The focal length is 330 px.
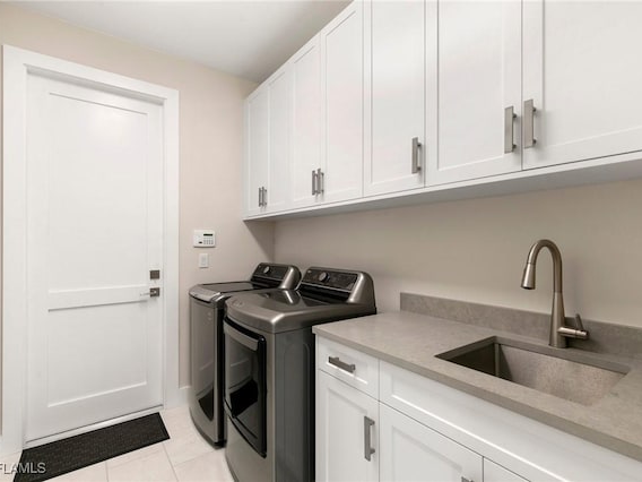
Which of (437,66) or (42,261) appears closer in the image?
(437,66)

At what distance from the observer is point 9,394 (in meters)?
1.96

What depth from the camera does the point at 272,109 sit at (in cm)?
230

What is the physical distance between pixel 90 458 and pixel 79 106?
2176 mm

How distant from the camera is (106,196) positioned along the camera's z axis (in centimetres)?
230

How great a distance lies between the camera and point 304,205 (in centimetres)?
198

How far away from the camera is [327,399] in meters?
1.37

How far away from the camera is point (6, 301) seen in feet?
6.40

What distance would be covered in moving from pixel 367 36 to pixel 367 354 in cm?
140

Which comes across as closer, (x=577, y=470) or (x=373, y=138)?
(x=577, y=470)

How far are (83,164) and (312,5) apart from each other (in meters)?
1.78

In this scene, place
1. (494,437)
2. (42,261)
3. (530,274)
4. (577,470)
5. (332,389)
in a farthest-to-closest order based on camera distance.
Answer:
(42,261)
(332,389)
(530,274)
(494,437)
(577,470)

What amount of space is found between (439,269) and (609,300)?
67 centimetres

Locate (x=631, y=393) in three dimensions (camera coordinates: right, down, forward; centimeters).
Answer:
(77, 38, 80)

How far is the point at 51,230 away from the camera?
7.02 feet

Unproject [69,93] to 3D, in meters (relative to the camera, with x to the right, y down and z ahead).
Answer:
(-1.64, -0.96, 2.20)

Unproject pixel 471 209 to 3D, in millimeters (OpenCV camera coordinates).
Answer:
(704, -144, 1511)

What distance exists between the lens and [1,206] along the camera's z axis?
1.95m

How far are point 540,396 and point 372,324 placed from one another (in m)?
0.78

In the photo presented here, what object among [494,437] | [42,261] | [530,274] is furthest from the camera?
[42,261]

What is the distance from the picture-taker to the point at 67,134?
2.19 metres

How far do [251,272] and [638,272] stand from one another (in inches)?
95.5

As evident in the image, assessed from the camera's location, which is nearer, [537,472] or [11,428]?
[537,472]
